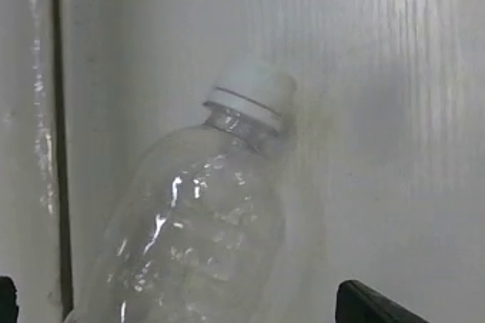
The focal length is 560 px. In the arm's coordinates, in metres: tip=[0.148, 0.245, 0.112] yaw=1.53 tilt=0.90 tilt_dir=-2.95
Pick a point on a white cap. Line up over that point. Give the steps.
White cap: pixel (254, 90)
Where the gripper would land: (248, 261)
Offset right in the image ≈ 0.009 m
Offset up in the image ≈ 0.065 m
Image right, in the arm's axes = (cos(yaw), sin(yaw)) = (cos(1.53), sin(1.53)) = (0.041, 0.999)
Image up, in the arm's axes = (-sin(yaw), cos(yaw)) = (-0.999, 0.041)
Move = offset right * image right + offset up * image up = 0.009 * (0.041, 0.999) + 0.065 * (-0.999, 0.041) = (-0.065, 0.012) m
New position = tip + move = (0.148, 0.245) + (-0.065, 0.012) = (0.083, 0.257) m
Length of the move = sqrt((-0.065)^2 + 0.012^2) = 0.066 m
Lined up to begin with (within 0.02 m)? 0.066 >= 0.02, so no
